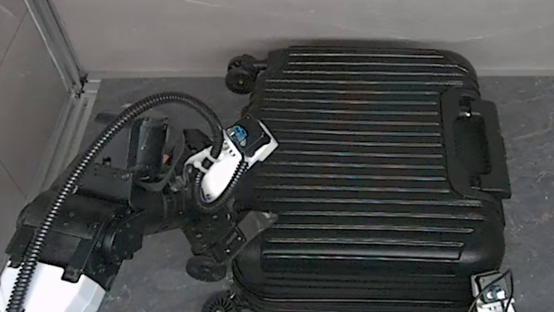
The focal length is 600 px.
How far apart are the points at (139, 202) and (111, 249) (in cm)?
8.1
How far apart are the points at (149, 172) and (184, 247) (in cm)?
12.9
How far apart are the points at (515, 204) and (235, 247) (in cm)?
58.4
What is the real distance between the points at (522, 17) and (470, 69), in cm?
27.5
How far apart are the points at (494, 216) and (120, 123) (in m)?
0.52
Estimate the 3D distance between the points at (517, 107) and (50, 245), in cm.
93.6
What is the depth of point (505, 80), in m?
1.22
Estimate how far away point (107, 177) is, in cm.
51.6
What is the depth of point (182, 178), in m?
0.59
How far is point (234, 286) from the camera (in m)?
0.83
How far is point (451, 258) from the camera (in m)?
0.74
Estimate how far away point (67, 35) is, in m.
1.19
